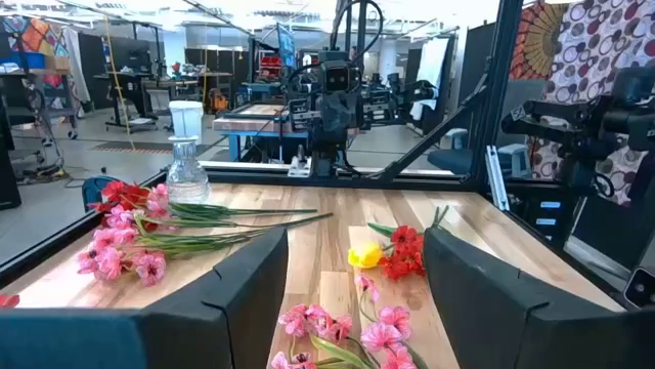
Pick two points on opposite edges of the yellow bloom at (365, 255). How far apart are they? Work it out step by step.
Physical span ≈ 4.5 cm
Endpoints: (348, 255), (382, 255)
Apparent span = 382 - 348 = 34 px
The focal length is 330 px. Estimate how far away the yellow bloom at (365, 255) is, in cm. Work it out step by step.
Distance from the camera = focal length · physical span / apparent span = 330 · 4.5 / 34 = 43.7 cm
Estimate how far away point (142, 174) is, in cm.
344.3
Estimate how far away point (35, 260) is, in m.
0.422
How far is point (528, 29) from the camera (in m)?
2.841
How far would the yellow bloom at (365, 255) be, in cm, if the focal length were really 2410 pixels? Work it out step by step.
Distance from the camera = focal length · physical span / apparent span = 2410 · 4.5 / 34 = 319.0 cm
